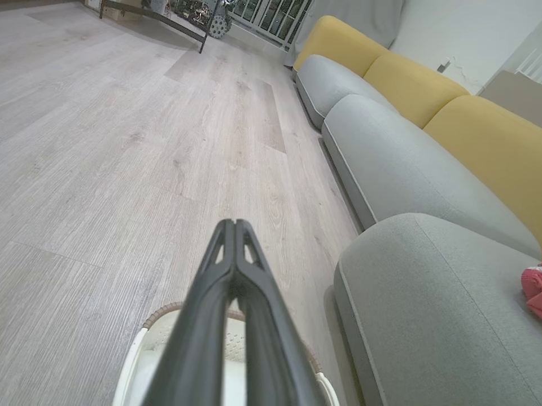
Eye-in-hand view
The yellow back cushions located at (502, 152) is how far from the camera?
4.6 feet.
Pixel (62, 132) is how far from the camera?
2.5 feet.
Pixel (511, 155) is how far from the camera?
4.4 feet.
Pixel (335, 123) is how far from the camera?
5.5 feet.
